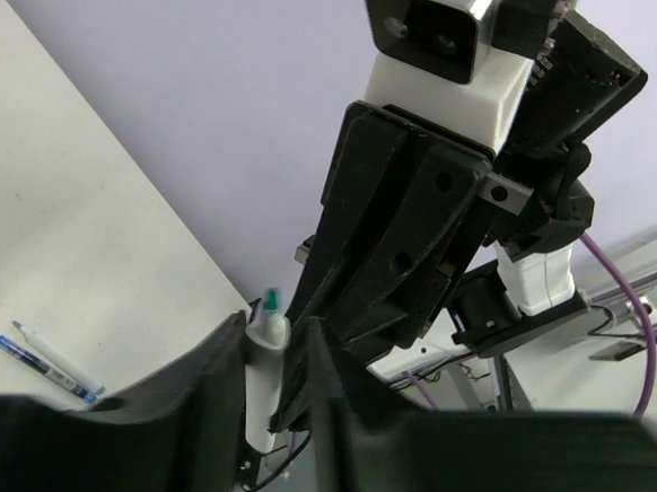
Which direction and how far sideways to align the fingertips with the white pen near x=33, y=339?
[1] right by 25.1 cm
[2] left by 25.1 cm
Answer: 2
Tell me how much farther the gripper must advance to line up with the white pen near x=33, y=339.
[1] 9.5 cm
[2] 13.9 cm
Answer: 2
